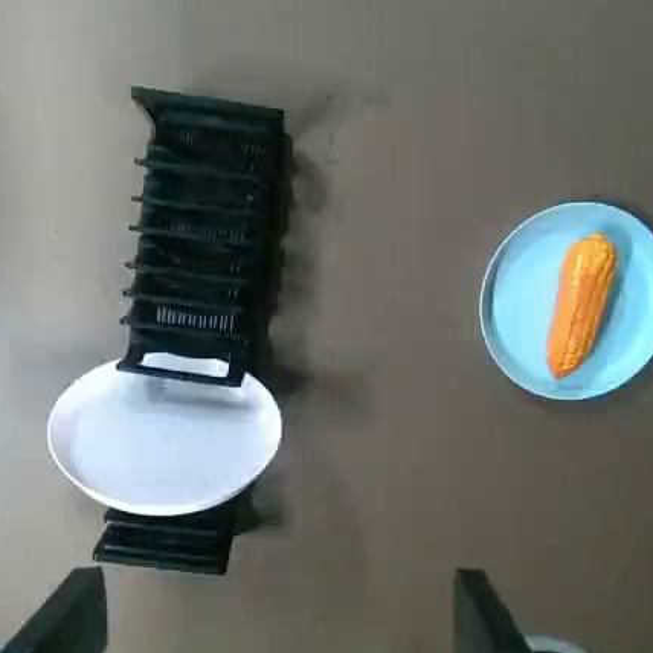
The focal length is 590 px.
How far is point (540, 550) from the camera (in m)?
0.617
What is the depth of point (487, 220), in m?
0.555
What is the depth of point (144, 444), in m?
0.485
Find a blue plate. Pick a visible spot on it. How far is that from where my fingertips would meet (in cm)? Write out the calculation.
Where the fingertips would meet: at (283, 574), depth ≈ 15.6 cm
Blue plate: at (519, 289), depth ≈ 56.5 cm
Ahead = object depth - fingertip depth = 56.5 - 15.6 = 40.9 cm
Right of the fingertips ≈ 20.3 cm
Down from the fingertips ≈ -12.9 cm
Distance = √(ahead² + right² + down²) = √(40.9² + 20.3² + (-12.9)²) = 47.4 cm
